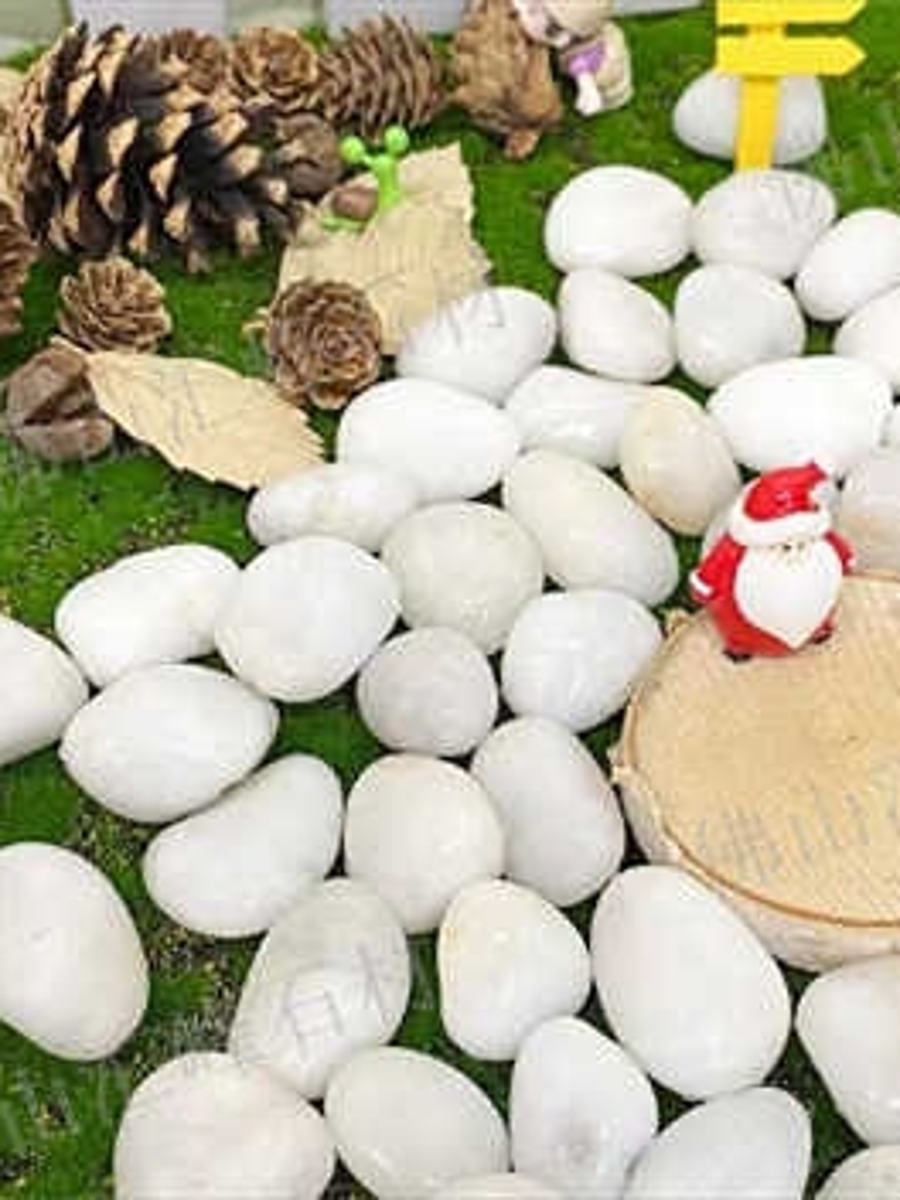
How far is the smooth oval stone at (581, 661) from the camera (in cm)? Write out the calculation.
Opposite edges: (501, 650), (657, 650)
Real size: about 3.2 cm
Size in the image = 657 - 501 = 156 px
Focal length: about 1620 px
Distance = focal length * real size / size in the image = 1620 * 3.2 / 156 = 33.2 cm
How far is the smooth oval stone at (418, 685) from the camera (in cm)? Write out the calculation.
Opposite edges: (355, 692), (499, 692)
Real size: about 2.9 cm
Size in the image = 499 - 355 = 144 px
Distance = focal length * real size / size in the image = 1620 * 2.9 / 144 = 32.6 cm
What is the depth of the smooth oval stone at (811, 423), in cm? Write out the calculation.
Opposite edges: (707, 405), (888, 420)
Real size: about 4.2 cm
Size in the image = sqrt((888 - 707)^2 + (420 - 405)^2) = 182 px
Distance = focal length * real size / size in the image = 1620 * 4.2 / 182 = 37.4 cm
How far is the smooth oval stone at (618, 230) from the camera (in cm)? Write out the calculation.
Opposite edges: (543, 224), (691, 224)
Real size: about 3.8 cm
Size in the image = 691 - 543 = 148 px
Distance = focal length * real size / size in the image = 1620 * 3.8 / 148 = 41.6 cm
